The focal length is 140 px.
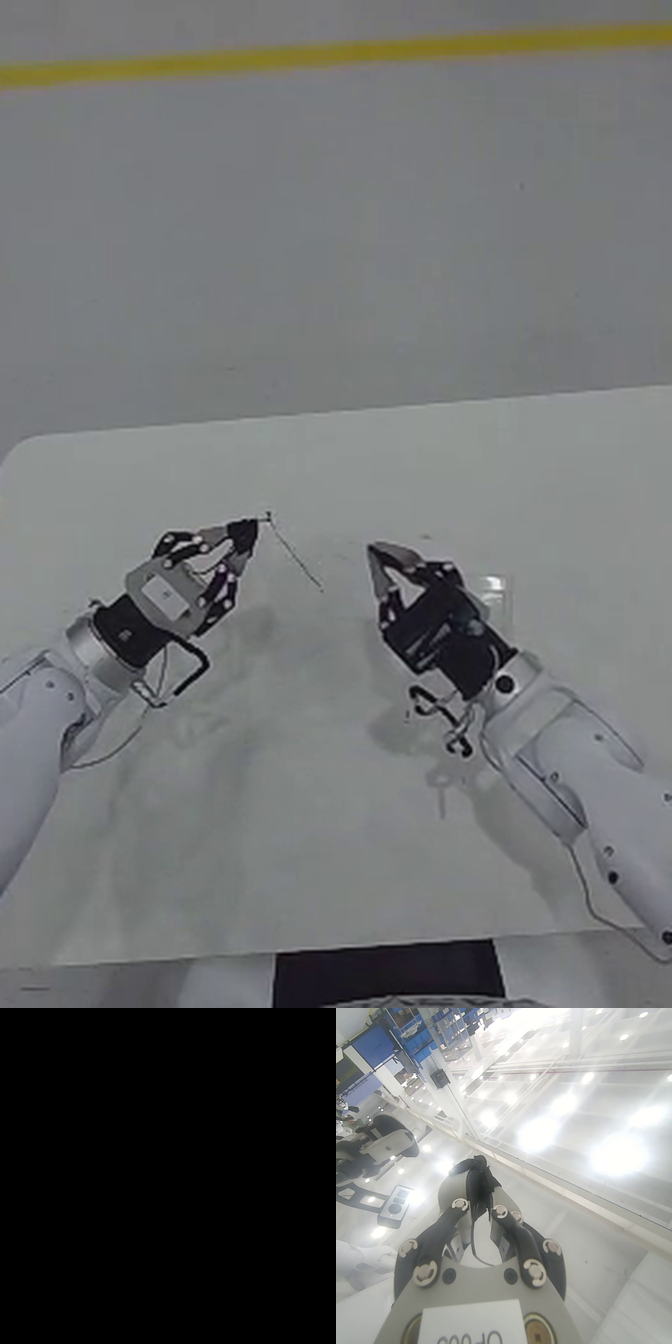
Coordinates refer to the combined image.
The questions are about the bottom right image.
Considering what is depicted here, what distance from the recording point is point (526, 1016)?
4410 millimetres

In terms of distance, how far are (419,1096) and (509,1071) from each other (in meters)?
3.91

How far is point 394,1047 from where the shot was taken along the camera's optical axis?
374.2cm

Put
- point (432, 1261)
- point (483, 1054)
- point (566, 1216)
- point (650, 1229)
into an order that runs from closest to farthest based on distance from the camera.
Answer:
point (432, 1261) < point (650, 1229) < point (566, 1216) < point (483, 1054)

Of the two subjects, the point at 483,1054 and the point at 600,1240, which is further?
the point at 483,1054

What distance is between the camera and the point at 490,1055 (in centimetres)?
539.5

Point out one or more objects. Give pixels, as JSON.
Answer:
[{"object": "tie", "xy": [473, 1230]}]

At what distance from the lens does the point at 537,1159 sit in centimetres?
407.3

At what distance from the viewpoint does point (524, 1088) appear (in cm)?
500.0

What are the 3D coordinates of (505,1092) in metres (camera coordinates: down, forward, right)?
(-3.182, 5.413, -0.006)

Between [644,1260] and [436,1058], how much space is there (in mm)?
6938

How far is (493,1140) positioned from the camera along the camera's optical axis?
518.1 cm

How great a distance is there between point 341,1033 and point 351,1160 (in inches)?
212.95

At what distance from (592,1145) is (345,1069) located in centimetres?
471.4

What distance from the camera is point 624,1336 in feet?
8.15

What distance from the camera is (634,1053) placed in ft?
12.14

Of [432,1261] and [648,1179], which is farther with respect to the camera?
[648,1179]

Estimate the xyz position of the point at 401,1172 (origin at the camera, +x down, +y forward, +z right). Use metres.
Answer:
(-0.139, 5.059, -4.089)
